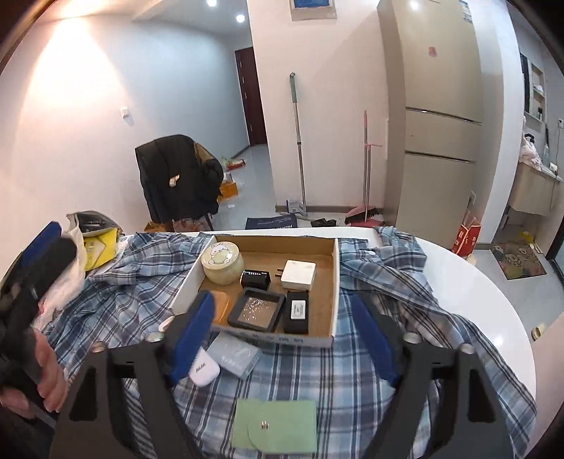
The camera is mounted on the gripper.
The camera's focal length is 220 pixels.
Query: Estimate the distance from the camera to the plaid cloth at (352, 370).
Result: Approx. 22.4 centimetres.
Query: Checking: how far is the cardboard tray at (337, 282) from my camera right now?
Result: Approx. 29.2 centimetres.
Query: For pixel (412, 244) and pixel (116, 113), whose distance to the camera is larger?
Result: Pixel (116, 113).
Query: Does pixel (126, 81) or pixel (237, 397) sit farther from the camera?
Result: Pixel (126, 81).
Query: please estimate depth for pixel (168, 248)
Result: Approx. 43.5 centimetres.
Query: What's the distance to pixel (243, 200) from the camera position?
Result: Approx. 229.2 centimetres.
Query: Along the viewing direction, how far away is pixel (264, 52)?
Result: Approx. 117.4 centimetres.
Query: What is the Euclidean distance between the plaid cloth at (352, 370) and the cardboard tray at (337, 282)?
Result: Approx. 12.5 centimetres.
